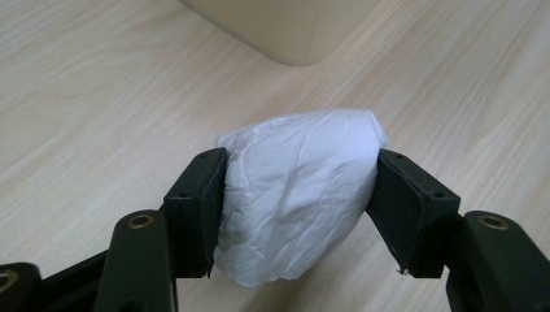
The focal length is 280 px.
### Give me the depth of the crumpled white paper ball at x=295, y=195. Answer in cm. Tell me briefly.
Close to 8.6 cm.

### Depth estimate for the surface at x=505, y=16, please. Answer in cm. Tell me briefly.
I'd estimate 18.6 cm.

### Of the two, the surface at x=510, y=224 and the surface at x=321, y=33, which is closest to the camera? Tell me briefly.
The surface at x=510, y=224, by the look of it.

